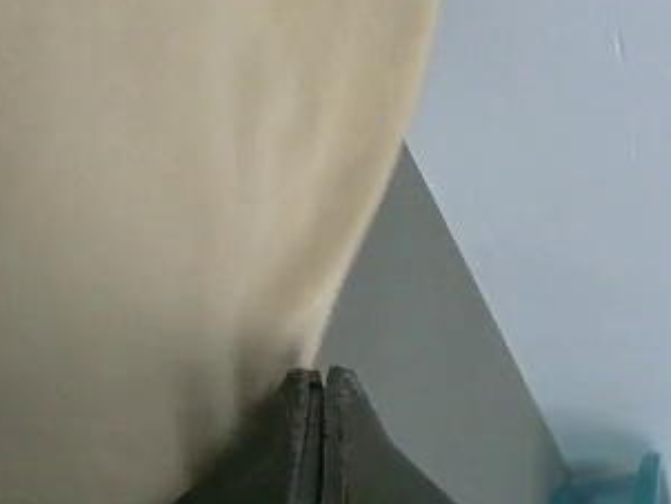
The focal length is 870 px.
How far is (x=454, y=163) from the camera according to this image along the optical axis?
0.416 metres

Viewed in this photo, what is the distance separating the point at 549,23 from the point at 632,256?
18.0 centimetres

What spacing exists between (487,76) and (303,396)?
0.260 meters

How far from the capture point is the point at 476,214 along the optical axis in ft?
1.489

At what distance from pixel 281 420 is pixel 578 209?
0.347 meters

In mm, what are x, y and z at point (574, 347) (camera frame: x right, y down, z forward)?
(158, 63, 577)

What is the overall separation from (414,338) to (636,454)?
0.418m

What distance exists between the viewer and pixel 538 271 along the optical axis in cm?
49.6

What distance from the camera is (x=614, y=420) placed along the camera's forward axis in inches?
26.77

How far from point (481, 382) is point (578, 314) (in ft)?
0.244

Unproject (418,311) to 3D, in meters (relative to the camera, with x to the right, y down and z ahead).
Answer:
(0.040, 0.029, 0.417)

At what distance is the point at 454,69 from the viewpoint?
0.359m

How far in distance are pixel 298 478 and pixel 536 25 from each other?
0.897ft

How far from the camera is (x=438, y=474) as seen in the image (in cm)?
43.5

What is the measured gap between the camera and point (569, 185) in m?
0.416

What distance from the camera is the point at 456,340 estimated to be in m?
0.473

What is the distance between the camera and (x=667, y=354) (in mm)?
561

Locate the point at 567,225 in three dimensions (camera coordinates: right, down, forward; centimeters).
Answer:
(11.9, -1.4, 44.9)
